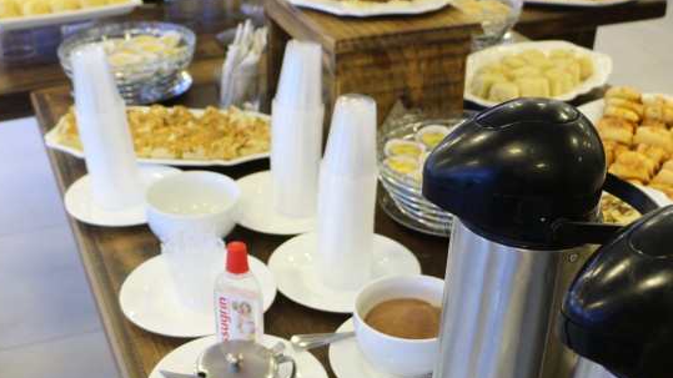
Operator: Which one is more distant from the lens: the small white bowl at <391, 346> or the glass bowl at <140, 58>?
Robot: The glass bowl
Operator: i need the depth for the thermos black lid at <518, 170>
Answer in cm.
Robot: About 94cm
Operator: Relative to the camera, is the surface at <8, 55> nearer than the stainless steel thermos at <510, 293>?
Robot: No
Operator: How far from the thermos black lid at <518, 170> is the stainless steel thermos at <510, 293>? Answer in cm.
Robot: About 11cm
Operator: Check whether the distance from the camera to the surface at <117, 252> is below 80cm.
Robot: No
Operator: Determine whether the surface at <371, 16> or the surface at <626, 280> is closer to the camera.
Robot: The surface at <626, 280>
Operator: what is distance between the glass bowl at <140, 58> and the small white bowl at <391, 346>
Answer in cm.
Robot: About 94cm
